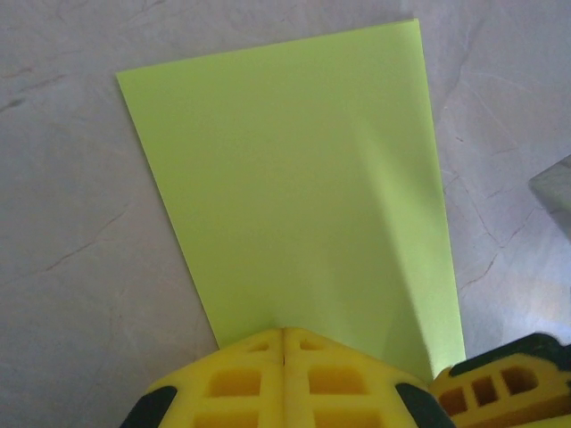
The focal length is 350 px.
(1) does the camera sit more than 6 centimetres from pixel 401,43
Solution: yes
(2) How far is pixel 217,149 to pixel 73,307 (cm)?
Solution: 4.3 centimetres
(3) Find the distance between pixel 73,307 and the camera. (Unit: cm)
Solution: 6.7 centimetres
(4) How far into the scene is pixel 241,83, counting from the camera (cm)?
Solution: 8.1 centimetres
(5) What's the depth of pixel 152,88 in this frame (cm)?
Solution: 7.0 centimetres
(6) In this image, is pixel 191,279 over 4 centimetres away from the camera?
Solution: yes
